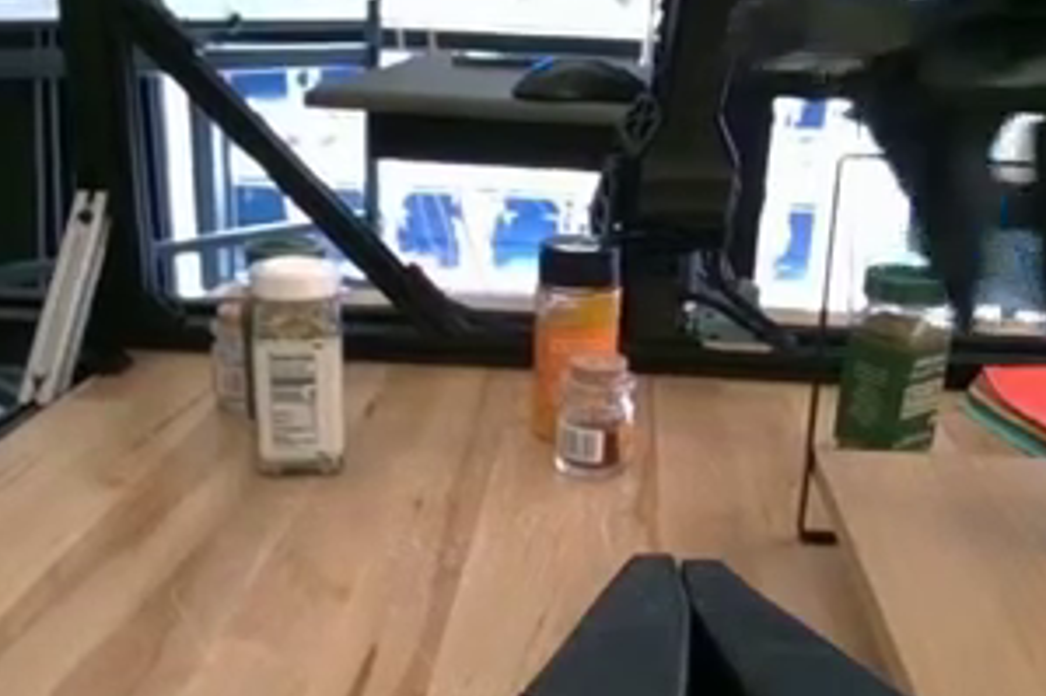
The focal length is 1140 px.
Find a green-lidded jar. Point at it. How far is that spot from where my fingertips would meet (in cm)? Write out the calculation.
Where the fingertips would meet: pixel (685, 602), depth ≈ 10.9 cm
Green-lidded jar: pixel (897, 334), depth ≈ 60.0 cm
Forward = object depth - fingertip depth = 60.0 - 10.9 = 49.1 cm
Right of the fingertips ≈ 16.0 cm
Down from the fingertips ≈ -5.9 cm
Total distance = √(forward² + right² + down²) = √(49.1² + 16.0² + (-5.9)²) = 52.0 cm
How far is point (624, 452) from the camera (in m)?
0.62
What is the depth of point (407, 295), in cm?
76.6
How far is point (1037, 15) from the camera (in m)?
0.32
